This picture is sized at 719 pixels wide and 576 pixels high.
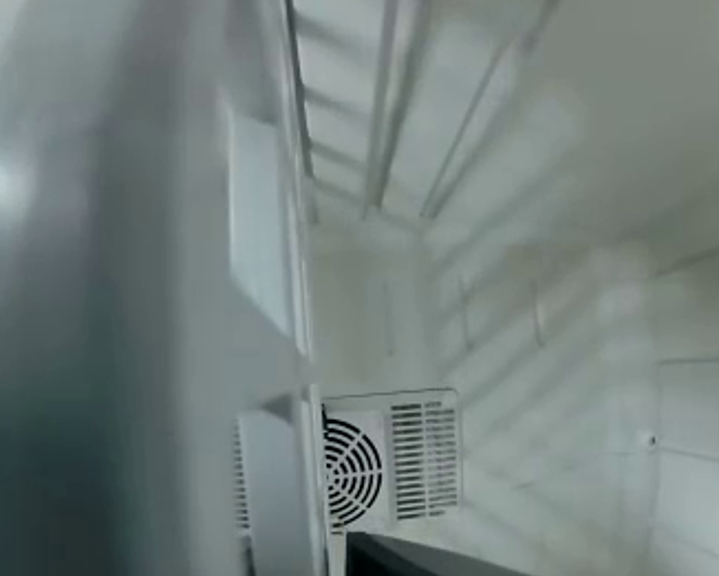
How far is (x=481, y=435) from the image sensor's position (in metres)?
0.236

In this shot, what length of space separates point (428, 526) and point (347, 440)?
0.097 meters

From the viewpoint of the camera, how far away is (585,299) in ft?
0.873

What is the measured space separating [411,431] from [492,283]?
5.25 inches

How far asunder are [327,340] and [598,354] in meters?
0.232

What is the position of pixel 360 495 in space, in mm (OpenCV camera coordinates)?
(3, 150, 212)

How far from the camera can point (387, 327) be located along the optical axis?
0.826 ft

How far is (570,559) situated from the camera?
213 millimetres

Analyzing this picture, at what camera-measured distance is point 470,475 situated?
0.744 ft

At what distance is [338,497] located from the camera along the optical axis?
0.209 m

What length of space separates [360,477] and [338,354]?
0.309 feet

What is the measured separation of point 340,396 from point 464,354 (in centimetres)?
10.1

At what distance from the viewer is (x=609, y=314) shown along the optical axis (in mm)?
264

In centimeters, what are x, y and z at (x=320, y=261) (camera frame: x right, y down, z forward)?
(-2.9, -2.1, 26.0)

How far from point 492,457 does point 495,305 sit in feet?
0.397

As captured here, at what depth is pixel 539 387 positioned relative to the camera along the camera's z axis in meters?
0.248

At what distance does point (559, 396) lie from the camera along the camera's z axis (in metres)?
0.247

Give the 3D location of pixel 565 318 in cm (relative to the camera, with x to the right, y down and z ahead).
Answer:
(17.3, 1.9, 26.2)
